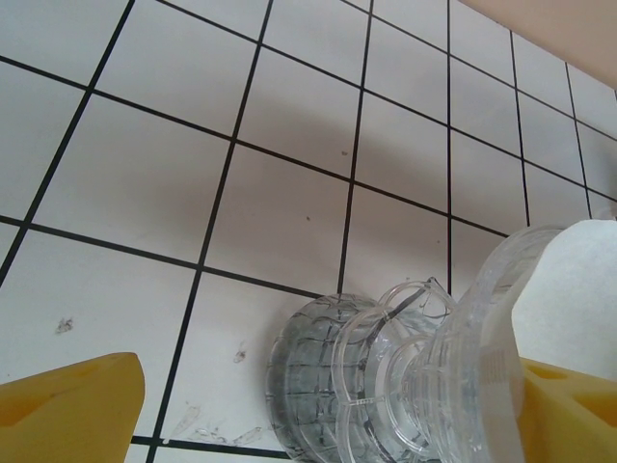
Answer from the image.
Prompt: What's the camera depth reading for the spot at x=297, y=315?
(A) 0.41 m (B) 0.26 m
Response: B

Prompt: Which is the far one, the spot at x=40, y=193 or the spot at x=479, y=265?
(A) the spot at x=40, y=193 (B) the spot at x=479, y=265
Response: B

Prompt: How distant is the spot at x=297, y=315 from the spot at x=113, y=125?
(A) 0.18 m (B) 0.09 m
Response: A

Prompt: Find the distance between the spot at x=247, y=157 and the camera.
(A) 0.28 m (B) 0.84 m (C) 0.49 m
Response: A

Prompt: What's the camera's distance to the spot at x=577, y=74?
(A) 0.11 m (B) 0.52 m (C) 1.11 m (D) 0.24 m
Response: B

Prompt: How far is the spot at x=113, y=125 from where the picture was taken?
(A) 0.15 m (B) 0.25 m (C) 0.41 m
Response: B

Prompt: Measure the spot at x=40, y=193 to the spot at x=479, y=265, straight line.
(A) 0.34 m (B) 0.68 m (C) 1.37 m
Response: A

